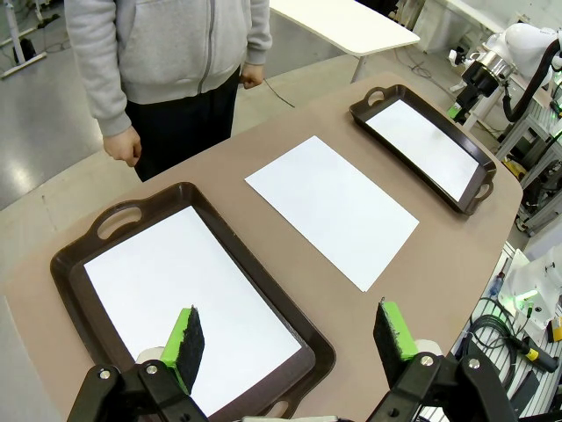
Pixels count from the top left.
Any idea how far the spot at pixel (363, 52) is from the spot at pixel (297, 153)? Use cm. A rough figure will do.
65 centimetres
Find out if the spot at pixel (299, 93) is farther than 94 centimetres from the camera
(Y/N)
Y
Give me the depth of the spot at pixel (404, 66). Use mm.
2938 millimetres
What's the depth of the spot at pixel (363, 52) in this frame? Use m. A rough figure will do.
1.02 metres
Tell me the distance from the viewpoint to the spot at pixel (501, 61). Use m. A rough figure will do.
0.58 metres
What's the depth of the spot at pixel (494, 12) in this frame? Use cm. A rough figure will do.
278 centimetres
